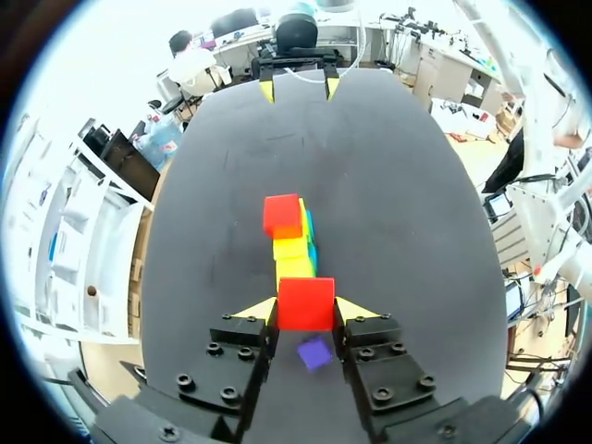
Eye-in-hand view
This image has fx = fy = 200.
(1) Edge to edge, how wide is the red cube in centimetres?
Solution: 3.1 cm
